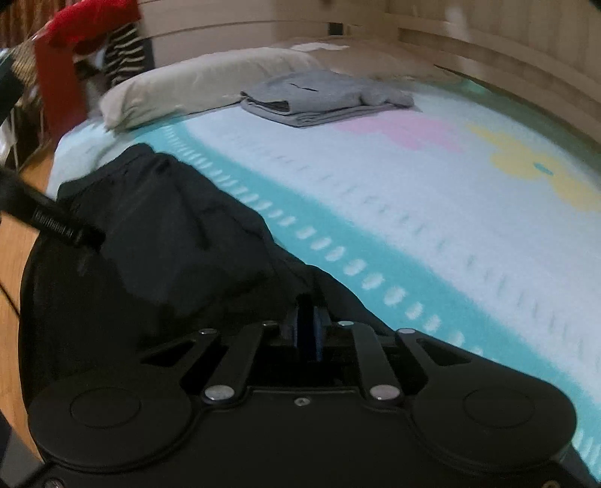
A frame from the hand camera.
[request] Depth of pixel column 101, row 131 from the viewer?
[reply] 44.7 centimetres
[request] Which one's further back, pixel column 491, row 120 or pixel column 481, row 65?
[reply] pixel column 481, row 65
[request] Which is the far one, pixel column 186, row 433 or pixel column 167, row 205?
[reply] pixel column 167, row 205
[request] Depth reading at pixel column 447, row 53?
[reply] 84.2 centimetres
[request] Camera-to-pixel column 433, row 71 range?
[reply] 84.3 centimetres
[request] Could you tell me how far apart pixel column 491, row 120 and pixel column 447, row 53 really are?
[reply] 58.4 centimetres
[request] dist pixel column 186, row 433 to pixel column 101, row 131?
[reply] 64.8 centimetres
